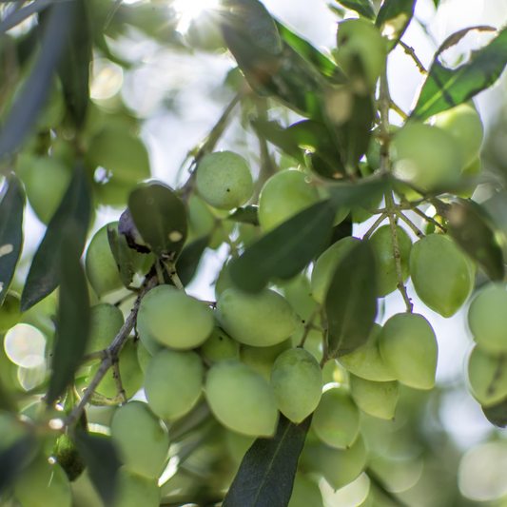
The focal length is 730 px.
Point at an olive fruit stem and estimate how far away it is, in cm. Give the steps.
Location: (111, 353)
Edges: (69, 425), (155, 277)
Size in the image = sqrt((155 - 69)^2 + (425 - 277)^2) = 171 px
True size: about 4.6 cm
Distance from the camera = focal length * true size / size in the image = 730 * 4.6 / 171 = 19.6 cm
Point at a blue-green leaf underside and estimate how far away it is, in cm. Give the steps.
Location: (55, 238)
Edges: (25, 310), (84, 171)
Size in the image = sqrt((84 - 25)^2 + (310 - 171)^2) = 151 px
True size: about 4.3 cm
Distance from the camera = focal length * true size / size in the image = 730 * 4.3 / 151 = 20.8 cm
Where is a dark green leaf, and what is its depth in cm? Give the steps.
Location: (68, 315)
Edges: (55, 400), (74, 227)
Size in the image = sqrt((74 - 55)^2 + (400 - 227)^2) = 174 px
True size: about 4.0 cm
Distance from the camera = focal length * true size / size in the image = 730 * 4.0 / 174 = 16.8 cm
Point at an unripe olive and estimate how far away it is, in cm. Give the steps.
Location: (256, 317)
Edges: (217, 308), (298, 325)
Size in the image = sqrt((298 - 217)^2 + (325 - 308)^2) = 83 px
True size: about 2.2 cm
Distance from the camera = focal length * true size / size in the image = 730 * 2.2 / 83 = 19.3 cm
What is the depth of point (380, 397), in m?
0.210
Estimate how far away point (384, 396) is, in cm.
21.1
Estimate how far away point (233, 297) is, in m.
0.196
